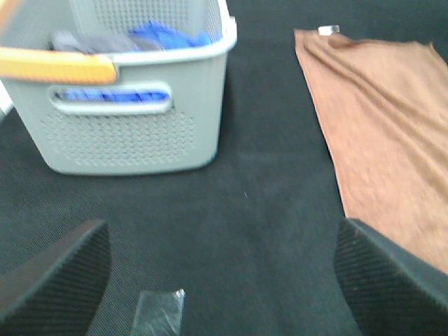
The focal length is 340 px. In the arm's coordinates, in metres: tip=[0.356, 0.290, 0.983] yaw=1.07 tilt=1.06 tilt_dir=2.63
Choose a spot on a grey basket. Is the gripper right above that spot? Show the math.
Grey basket: at (133, 134)
Going straight down, the gripper lands: below the image
Gap right in the image ≈ -0.096 m
Gap up in the image ≈ 0.226 m
Image right, in the arm's axes = (cos(yaw), sin(yaw)) = (cos(1.07), sin(1.07)) = (0.480, 0.877)
Image up, in the arm's axes = (-sin(yaw), cos(yaw)) = (-0.877, 0.480)
Move = gap right · image right + gap up · image up = -0.096 · (0.480, 0.877) + 0.226 · (-0.877, 0.480) = (-0.244, 0.024) m
New position = tip + move = (0.356, 0.290) + (-0.244, 0.024) = (0.112, 0.314) m
Distance to move = √((-0.244)² + 0.024²) = 0.245 m
Lined up (within 0.02 m)? 0.245 ≥ 0.02, so no
